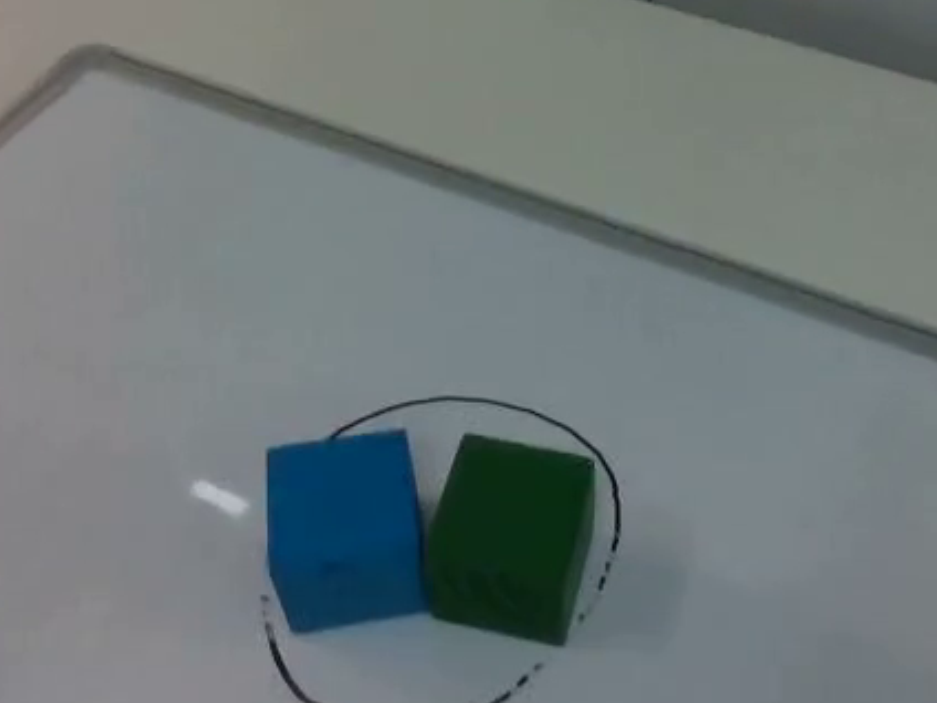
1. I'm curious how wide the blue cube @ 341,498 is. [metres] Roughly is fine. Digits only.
0.05
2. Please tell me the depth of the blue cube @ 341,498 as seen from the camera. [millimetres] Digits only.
460
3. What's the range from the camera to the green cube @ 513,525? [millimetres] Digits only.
453
